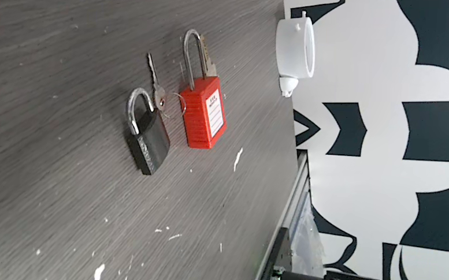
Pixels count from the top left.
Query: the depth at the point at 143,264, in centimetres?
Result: about 26.0cm
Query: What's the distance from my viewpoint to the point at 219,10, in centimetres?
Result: about 37.4cm
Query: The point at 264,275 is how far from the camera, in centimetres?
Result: about 51.4cm
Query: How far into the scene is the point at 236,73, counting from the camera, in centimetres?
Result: about 42.1cm
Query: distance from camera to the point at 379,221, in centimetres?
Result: about 79.1cm
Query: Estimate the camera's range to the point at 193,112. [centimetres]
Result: about 30.1cm
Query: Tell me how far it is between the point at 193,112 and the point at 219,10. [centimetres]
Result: about 12.5cm
